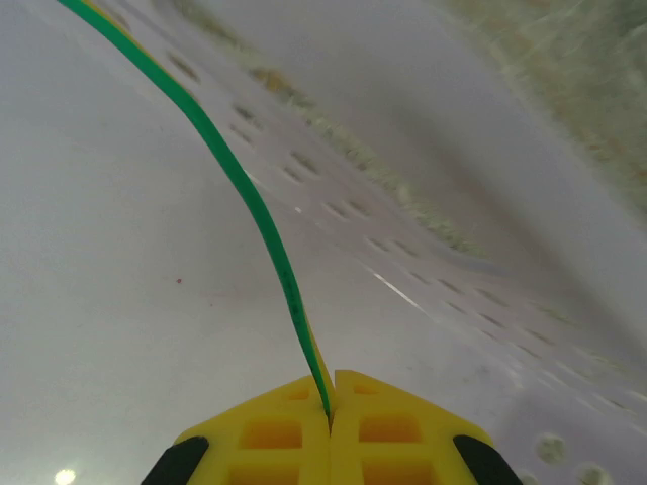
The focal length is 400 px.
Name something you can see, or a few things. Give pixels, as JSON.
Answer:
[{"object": "thin green cable", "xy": [243, 182]}]

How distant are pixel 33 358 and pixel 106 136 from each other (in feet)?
0.206

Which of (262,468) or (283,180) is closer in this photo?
(262,468)

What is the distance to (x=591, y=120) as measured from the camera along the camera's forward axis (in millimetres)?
153

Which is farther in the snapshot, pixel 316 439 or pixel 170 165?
pixel 170 165

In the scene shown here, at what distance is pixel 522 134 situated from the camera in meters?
0.145

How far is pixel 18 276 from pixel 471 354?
14.7cm

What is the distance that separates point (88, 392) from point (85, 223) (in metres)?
0.048

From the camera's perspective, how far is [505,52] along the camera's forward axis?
0.140 m

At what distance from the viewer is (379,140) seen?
13.0 cm

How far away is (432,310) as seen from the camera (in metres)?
0.141

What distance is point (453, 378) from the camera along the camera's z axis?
0.147 metres

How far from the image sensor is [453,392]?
14.7cm

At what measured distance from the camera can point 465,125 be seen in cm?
13.8

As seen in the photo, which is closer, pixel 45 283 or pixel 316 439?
pixel 316 439

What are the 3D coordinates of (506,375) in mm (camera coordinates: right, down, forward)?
(71, 52, 153)

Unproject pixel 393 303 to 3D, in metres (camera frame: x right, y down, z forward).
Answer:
(0.024, 0.021, 0.137)

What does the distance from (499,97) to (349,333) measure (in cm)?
10.0
